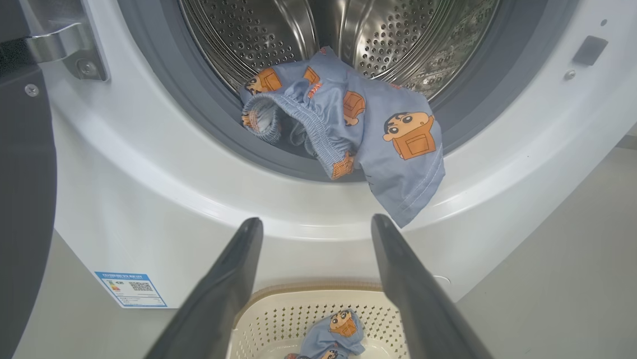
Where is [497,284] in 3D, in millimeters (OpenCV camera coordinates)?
(372, 219, 557)

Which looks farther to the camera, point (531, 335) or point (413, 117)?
point (531, 335)

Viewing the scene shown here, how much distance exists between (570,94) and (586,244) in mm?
683

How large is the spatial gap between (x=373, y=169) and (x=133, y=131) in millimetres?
208

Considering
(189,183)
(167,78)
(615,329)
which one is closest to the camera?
(167,78)

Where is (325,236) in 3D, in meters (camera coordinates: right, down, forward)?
(0.009, 0.068, 0.329)

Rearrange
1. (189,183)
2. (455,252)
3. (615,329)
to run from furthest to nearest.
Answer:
(615,329), (455,252), (189,183)

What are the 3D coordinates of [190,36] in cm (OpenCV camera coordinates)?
(-10.8, -12.0, 22.6)

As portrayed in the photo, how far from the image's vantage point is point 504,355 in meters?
0.453

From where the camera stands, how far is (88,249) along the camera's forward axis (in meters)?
0.310

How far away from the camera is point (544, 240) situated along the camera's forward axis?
66.6 cm

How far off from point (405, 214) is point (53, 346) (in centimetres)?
52.2

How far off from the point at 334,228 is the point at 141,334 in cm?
34.5

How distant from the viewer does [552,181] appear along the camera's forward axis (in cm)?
29.1

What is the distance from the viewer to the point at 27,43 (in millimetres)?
147

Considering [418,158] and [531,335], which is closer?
[418,158]

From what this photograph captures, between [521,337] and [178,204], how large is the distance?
0.606 meters

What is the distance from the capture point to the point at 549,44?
0.671 ft

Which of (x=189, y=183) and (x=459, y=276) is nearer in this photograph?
(x=189, y=183)

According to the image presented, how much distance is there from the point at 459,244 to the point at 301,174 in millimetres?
238

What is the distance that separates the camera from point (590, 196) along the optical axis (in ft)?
2.752

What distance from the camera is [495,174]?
0.294 meters

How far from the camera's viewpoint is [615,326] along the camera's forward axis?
1.670 ft
